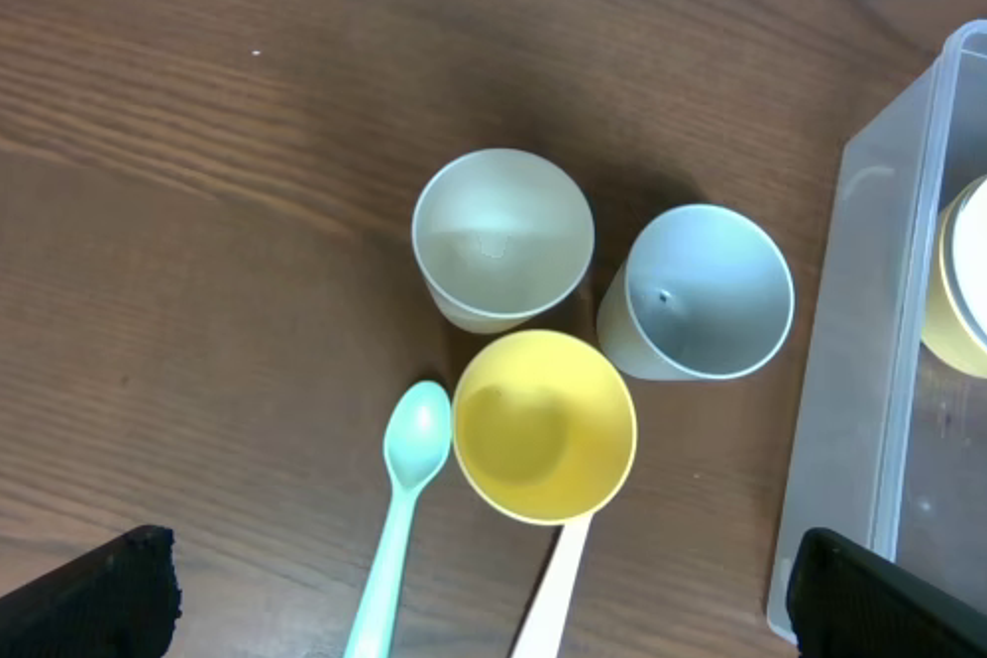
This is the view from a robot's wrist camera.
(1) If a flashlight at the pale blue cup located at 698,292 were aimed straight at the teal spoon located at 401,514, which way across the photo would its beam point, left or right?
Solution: left
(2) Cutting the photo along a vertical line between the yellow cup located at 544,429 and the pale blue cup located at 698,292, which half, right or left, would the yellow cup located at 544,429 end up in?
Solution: left
